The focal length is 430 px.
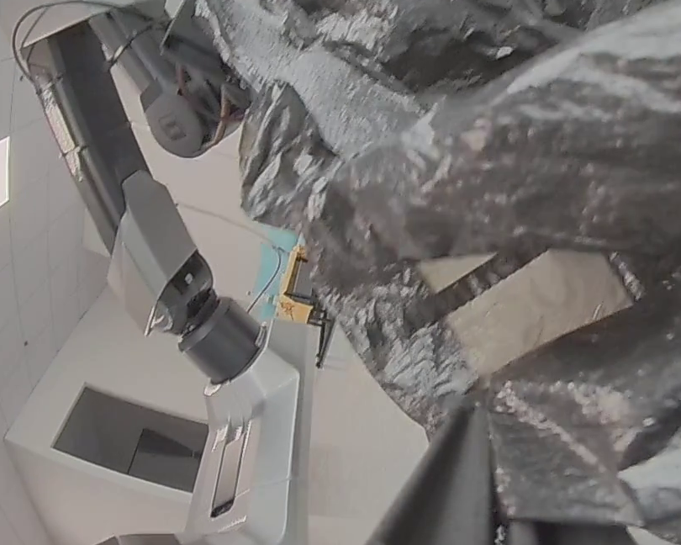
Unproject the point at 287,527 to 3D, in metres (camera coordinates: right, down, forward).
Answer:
(-0.049, 0.189, 0.326)

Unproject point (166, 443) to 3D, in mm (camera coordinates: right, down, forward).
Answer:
(-2286, 2194, 5727)

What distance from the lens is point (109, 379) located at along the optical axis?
5.422 metres

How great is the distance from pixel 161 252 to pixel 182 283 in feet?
0.131

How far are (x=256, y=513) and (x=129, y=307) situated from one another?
0.244 meters

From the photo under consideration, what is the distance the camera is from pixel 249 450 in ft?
1.395

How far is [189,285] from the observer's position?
48.7 centimetres

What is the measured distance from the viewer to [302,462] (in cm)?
38.8

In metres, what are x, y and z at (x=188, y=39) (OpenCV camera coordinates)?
(-0.090, -0.120, 0.223)

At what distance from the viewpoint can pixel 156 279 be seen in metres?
0.455

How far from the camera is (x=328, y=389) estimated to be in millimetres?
3698

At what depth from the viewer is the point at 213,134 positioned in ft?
1.097

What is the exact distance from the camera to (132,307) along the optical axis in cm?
47.3

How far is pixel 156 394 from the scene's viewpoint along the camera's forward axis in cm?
557.9
